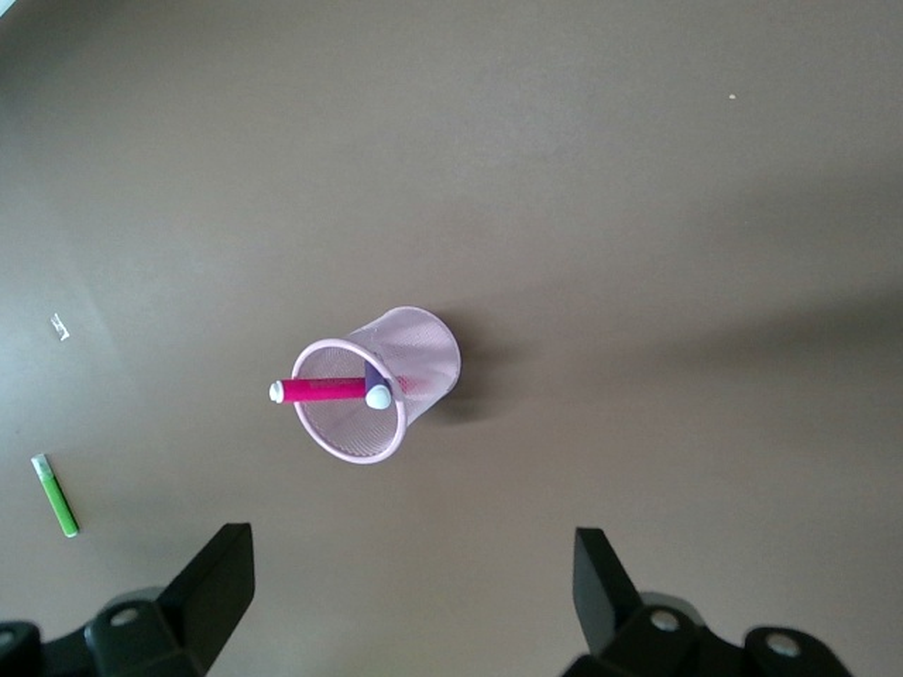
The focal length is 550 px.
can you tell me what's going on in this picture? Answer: a pale purple mesh cup stands on a plain grey-brown surface with a pink marker and a dark purple one in it. a green marker lies off to the left, near a small scrap of something clear or whitish. two black gripper fingers reach in from the bottom of the view.
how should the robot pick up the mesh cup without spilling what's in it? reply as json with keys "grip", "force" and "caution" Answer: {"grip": "close the jaws around the sides of the cup", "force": "gentle, since the mesh could bend", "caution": "keep it upright so nothing falls out"}
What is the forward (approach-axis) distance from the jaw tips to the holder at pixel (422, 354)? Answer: 23.3 cm
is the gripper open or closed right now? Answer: it's open
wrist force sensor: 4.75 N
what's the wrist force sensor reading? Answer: 4.75 N
